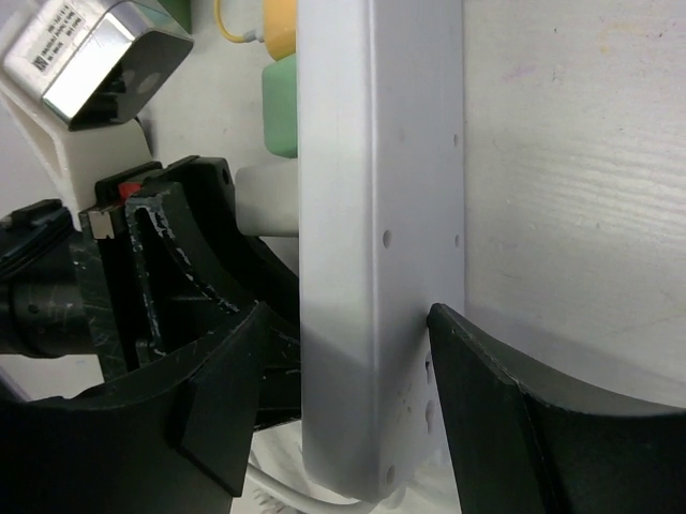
The distance from the camera to the point at (523, 302) is 18 cm.
The estimated distance from the point at (205, 428) to the point at (523, 302) is 14 cm.
The distance from the camera to the point at (386, 384) is 13 cm.
The estimated depth of the point at (524, 381) from the camera is 8 cm.
From the lens, the point at (56, 345) is about 16 cm away.
In camera coordinates, the point at (205, 428) has a depth of 9 cm.
The point at (628, 175) is at a depth of 16 cm.
